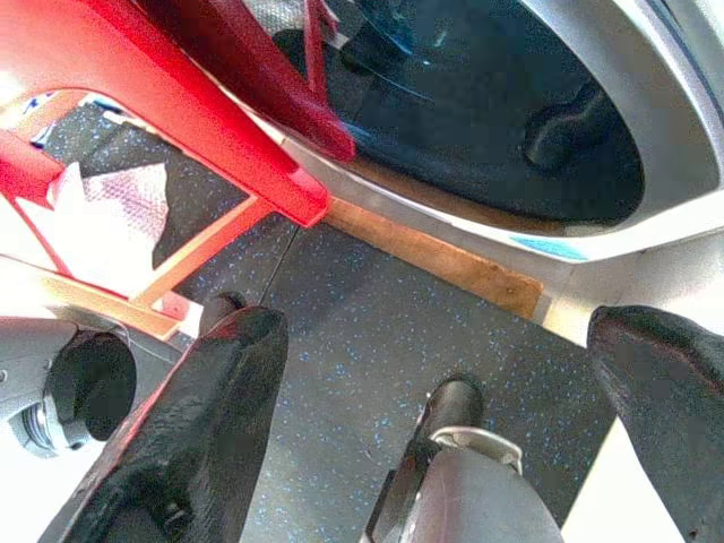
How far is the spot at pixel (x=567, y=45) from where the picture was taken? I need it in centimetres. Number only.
18.5

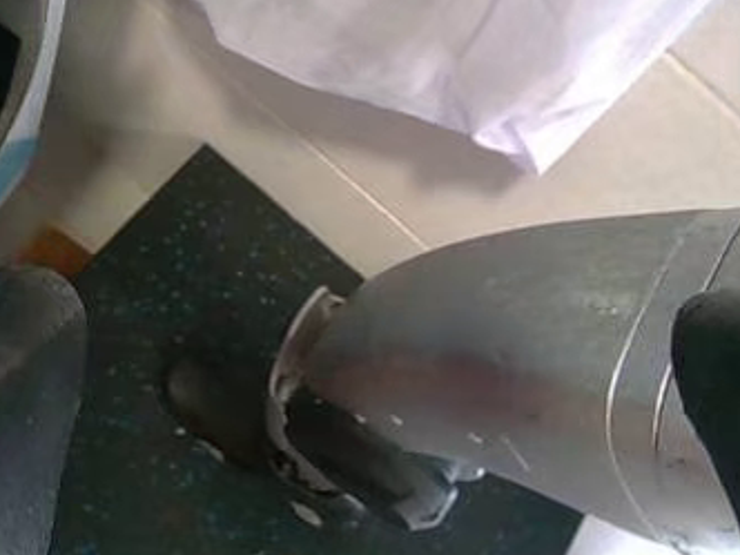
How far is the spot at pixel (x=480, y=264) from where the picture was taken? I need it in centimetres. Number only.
29.9

